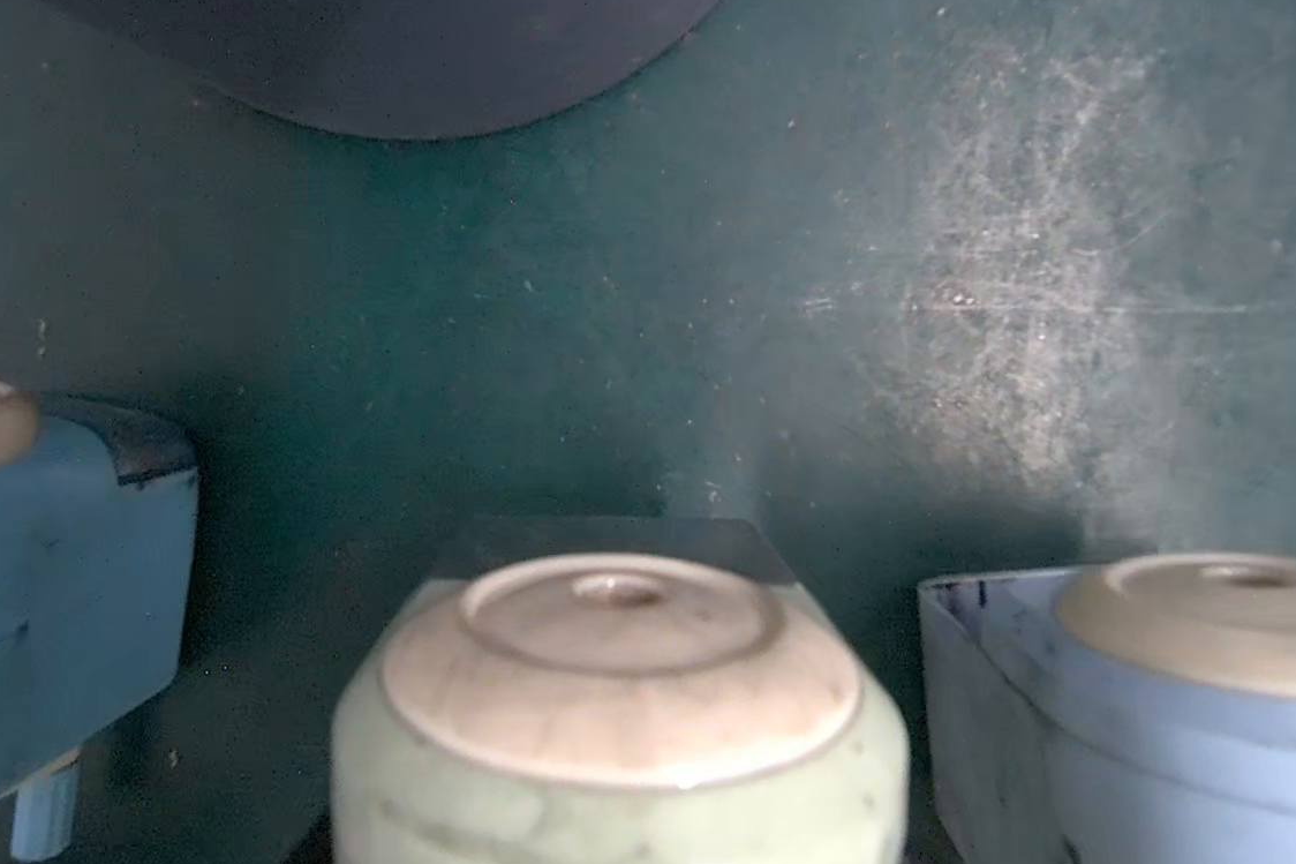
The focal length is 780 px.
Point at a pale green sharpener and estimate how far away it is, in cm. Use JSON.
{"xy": [615, 808], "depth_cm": 5.8}
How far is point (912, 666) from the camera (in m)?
0.170
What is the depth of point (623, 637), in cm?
7.5
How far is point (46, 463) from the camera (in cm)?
13.6
